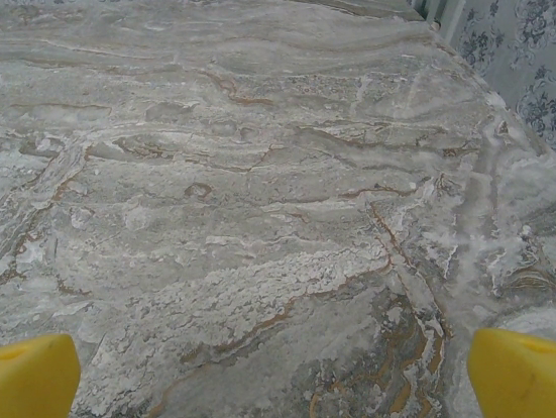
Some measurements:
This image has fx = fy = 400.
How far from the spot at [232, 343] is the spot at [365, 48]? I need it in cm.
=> About 27.7 cm, straight-line.
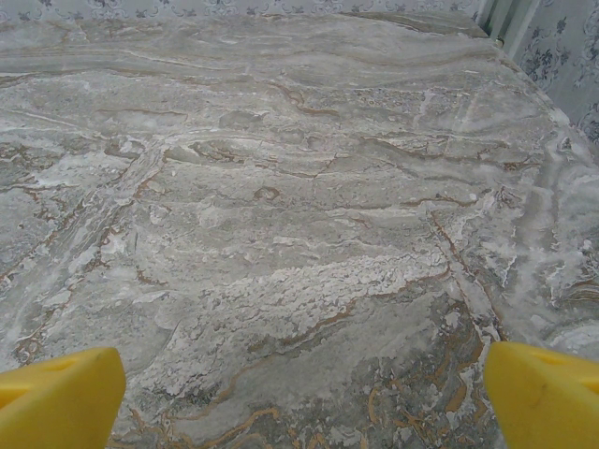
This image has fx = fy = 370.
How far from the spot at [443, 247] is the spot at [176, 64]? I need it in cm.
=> About 26.6 cm, straight-line.
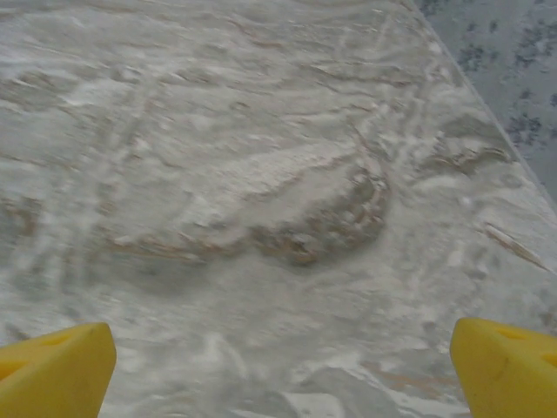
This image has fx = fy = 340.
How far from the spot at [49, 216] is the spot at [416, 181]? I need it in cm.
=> About 27.2 cm, straight-line.
